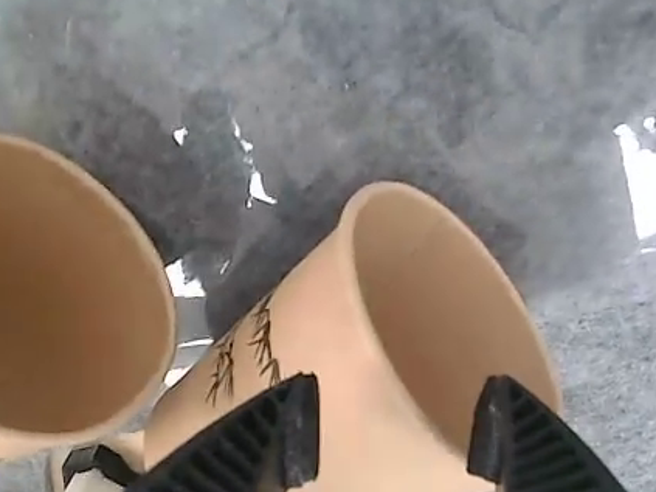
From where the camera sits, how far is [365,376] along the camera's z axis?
0.134 metres

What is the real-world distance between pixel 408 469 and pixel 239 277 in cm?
8.1

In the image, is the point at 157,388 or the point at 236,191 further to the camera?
the point at 236,191

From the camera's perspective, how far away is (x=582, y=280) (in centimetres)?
18.6

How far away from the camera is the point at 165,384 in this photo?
0.222m

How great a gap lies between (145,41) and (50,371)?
0.306 ft

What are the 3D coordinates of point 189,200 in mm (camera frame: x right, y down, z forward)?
(-37, -12, 191)

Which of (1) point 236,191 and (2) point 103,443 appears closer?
(1) point 236,191

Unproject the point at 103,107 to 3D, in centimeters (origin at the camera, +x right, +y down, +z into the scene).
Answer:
(-5.6, -3.4, 18.2)

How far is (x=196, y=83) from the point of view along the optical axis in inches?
6.91

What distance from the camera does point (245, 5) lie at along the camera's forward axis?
0.543 ft

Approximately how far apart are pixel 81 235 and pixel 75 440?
65mm

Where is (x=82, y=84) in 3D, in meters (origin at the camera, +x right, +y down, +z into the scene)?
(-0.060, -0.040, 0.180)

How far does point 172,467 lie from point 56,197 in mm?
106

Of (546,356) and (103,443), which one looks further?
(103,443)

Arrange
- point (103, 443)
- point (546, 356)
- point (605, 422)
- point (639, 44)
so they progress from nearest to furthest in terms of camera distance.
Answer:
point (639, 44)
point (546, 356)
point (605, 422)
point (103, 443)

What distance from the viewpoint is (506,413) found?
0.115 meters

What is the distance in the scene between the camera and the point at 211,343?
212 millimetres

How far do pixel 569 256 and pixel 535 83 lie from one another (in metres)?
0.048

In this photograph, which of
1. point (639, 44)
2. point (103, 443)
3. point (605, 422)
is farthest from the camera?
point (103, 443)

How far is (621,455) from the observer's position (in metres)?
0.212

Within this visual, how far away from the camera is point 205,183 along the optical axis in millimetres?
188

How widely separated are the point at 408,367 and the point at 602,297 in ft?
0.187
